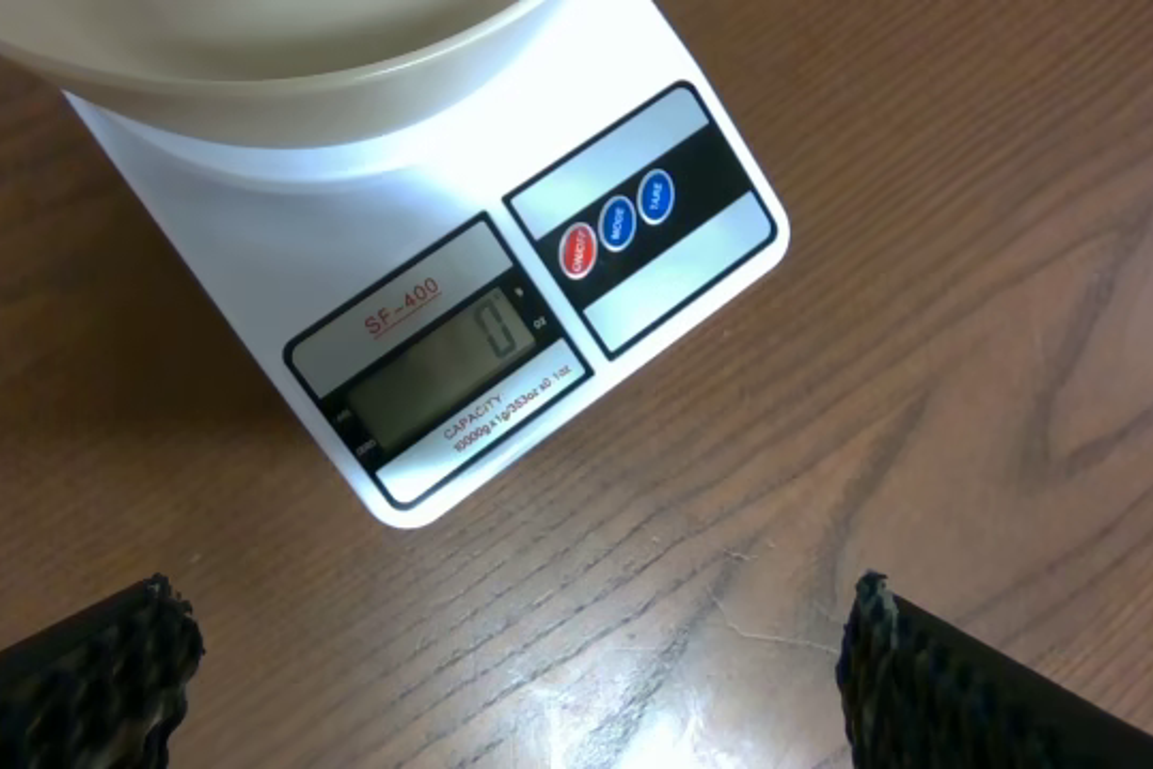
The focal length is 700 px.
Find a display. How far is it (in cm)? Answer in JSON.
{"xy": [479, 342], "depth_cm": 19.2}
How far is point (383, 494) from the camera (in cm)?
18.7
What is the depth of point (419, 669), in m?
0.20
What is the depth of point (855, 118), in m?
0.23
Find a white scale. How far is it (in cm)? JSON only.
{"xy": [455, 268], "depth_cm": 19.0}
